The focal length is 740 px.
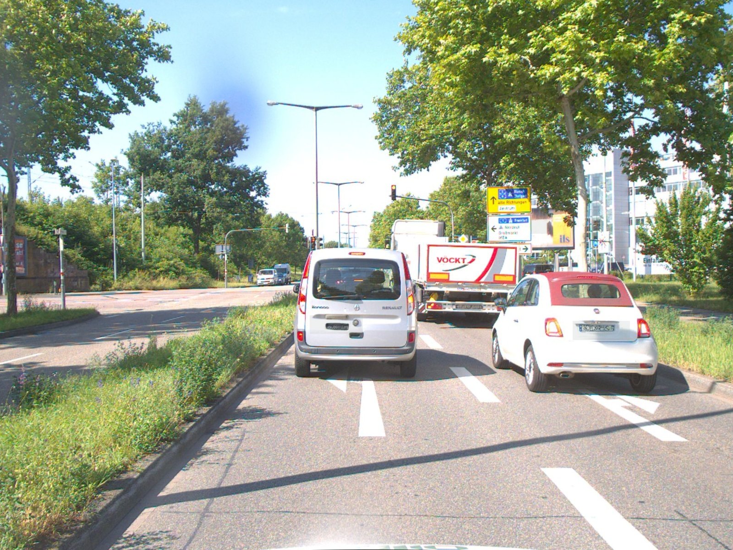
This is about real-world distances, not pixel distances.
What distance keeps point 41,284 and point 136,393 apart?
180 feet

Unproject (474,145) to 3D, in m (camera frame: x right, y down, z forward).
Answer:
(5.86, -6.69, 39.87)

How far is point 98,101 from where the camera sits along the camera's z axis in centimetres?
2432

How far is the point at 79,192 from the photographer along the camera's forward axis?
29180 millimetres

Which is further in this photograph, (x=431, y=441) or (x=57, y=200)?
(x=57, y=200)

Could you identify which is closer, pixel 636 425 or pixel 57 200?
pixel 636 425

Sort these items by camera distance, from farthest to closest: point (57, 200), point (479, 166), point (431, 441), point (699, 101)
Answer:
point (57, 200) > point (479, 166) > point (699, 101) > point (431, 441)

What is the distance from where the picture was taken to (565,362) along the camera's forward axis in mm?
8914

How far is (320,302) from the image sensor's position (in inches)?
391

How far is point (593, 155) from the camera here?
1374 inches

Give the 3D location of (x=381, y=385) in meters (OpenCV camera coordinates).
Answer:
(0.20, 1.38, 9.65)

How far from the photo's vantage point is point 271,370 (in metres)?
11.3

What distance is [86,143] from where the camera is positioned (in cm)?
2778

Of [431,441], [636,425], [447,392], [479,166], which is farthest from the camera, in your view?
[479,166]

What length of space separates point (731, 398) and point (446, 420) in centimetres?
392

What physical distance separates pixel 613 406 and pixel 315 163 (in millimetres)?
34025

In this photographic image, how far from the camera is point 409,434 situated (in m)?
6.93

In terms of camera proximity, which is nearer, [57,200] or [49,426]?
[49,426]

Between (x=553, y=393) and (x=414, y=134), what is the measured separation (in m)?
25.8

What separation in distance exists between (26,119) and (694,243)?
26358 mm

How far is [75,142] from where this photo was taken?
2792cm

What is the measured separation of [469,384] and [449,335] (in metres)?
7.71

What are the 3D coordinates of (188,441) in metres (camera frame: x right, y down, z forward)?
(-1.48, 1.32, 6.19)
